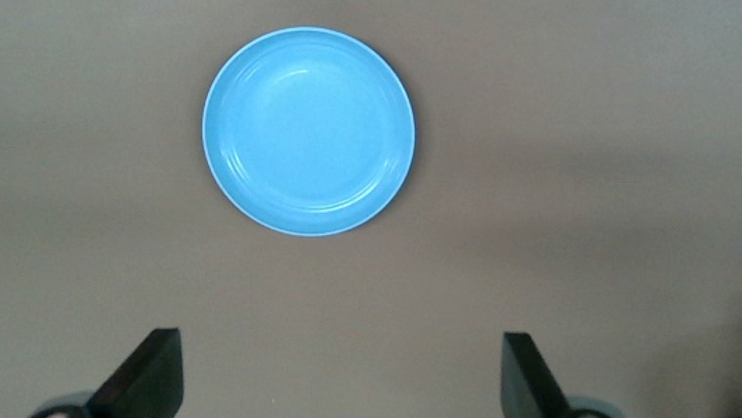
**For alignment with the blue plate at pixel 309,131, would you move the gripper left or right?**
left

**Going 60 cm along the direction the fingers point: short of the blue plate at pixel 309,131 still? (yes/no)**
No.

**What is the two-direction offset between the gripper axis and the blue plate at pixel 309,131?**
Left 5.6 cm and up 3.2 cm.

